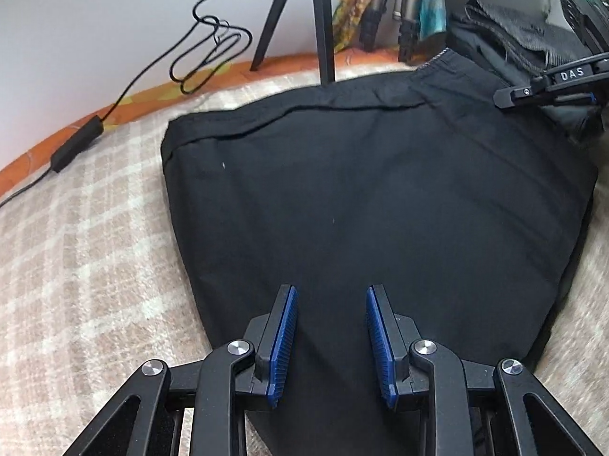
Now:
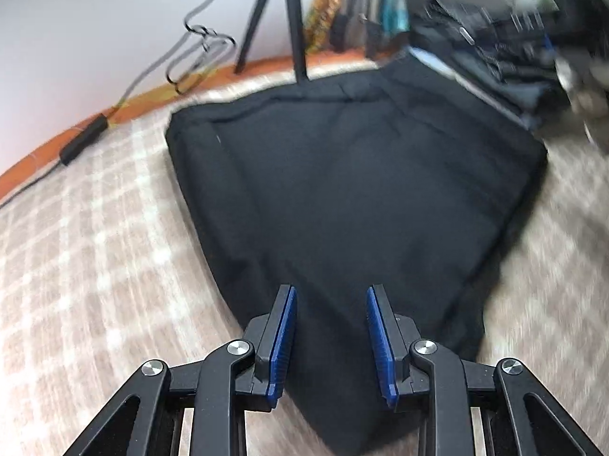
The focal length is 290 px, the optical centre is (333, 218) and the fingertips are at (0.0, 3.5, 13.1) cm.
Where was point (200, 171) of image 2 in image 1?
[198, 201]
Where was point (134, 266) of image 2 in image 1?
[119, 313]
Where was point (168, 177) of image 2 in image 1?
[162, 200]
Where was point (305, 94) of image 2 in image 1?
[330, 102]
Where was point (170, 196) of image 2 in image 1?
[164, 226]
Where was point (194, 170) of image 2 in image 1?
[191, 197]
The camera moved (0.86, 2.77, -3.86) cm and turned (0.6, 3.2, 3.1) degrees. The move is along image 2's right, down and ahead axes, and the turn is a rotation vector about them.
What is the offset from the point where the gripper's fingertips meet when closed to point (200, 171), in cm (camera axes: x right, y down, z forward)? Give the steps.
Match in image 1: (198, 201)
Lens distortion: too large to triangulate
Depth by eye ≈ 17.5 cm
Right of the camera ≈ -8.8 cm
Down from the camera ≈ -3.1 cm
From the fingertips = (right, down, depth) − fingertips = (-8.8, -3.1, 17.5) − (0.0, 3.5, 13.1) = (-8.8, -6.6, 4.4) cm
Would closing now pinch that exact spot? no
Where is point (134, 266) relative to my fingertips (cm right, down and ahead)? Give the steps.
Match in image 1: (119, 313)
Lens distortion: too large to triangulate
Depth by eye ≈ 14.3 cm
Right of the camera ≈ -12.0 cm
Down from the camera ≈ 2.9 cm
From the fingertips = (right, down, depth) − fingertips = (-12.0, 2.9, 14.3) − (0.0, 3.5, 13.1) = (-12.0, -0.6, 1.2) cm
Would closing now pinch that exact spot? no
